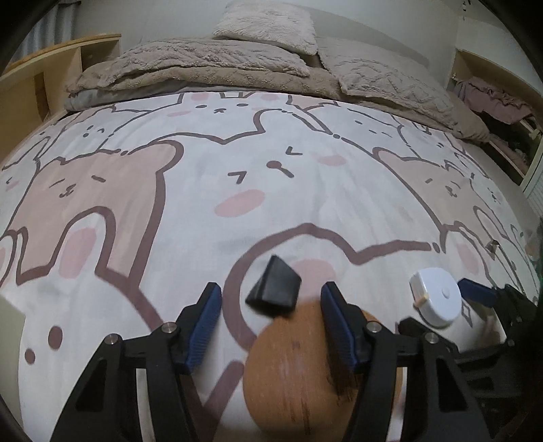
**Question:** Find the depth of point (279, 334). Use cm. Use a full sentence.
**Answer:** From where the picture was taken, point (279, 334) is about 10.5 cm away.

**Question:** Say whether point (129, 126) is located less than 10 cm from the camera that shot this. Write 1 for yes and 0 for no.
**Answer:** 0

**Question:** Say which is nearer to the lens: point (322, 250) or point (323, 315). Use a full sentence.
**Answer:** Comparing how far point (322, 250) and point (323, 315) are from the camera, the nearer is point (323, 315).

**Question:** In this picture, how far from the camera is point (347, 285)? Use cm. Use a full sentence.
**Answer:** From the viewpoint of this photo, point (347, 285) is 13.6 cm away.

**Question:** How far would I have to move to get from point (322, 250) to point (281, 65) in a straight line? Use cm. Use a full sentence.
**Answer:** Taking depth into account, point (322, 250) and point (281, 65) are 59.6 cm apart.

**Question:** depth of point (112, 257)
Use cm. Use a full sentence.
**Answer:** Point (112, 257) appears at a camera distance of 13.3 cm.

